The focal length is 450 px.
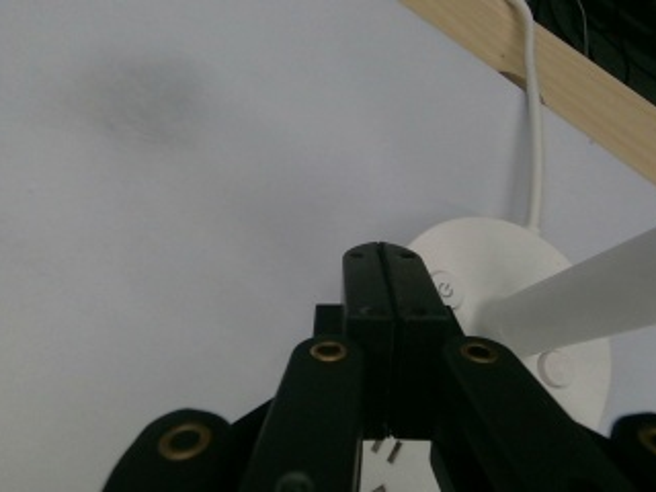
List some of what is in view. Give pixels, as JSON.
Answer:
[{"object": "power button", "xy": [447, 288]}]

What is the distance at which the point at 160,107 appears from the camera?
21.5 cm

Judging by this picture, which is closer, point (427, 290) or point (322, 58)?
point (427, 290)

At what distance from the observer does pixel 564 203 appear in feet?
0.79

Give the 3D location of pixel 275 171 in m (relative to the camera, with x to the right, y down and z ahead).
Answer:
(-0.025, -0.036, 0.214)

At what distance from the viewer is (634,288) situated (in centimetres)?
11.1

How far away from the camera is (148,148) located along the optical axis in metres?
0.21

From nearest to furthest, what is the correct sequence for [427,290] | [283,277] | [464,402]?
[464,402], [427,290], [283,277]

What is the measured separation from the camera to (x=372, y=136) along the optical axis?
234 mm

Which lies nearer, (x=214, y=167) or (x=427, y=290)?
(x=427, y=290)

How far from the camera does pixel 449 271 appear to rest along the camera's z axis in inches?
7.08

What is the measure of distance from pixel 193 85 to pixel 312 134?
0.06 metres

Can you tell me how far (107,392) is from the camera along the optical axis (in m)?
0.17

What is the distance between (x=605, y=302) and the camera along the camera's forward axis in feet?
0.39

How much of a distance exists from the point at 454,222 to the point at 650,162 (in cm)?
16.8

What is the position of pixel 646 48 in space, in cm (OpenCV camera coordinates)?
(94.6, -58.8, 130.4)

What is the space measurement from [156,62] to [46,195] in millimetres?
86
